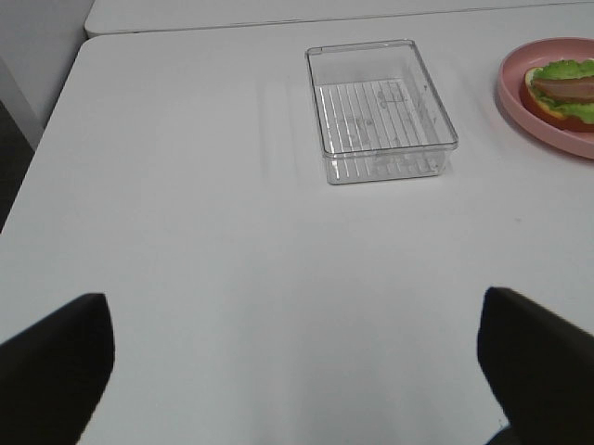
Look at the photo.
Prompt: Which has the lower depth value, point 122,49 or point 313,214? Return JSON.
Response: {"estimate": "point 313,214"}

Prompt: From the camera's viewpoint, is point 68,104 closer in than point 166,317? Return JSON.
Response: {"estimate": false}

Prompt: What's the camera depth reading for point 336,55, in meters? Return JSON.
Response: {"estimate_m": 0.572}

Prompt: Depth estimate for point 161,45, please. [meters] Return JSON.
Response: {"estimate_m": 0.660}

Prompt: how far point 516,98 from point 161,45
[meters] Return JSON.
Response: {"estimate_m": 0.478}

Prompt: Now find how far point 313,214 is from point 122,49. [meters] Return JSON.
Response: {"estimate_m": 0.402}

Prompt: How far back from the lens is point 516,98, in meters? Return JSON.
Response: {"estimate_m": 0.549}

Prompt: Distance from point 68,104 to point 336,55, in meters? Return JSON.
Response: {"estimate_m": 0.342}

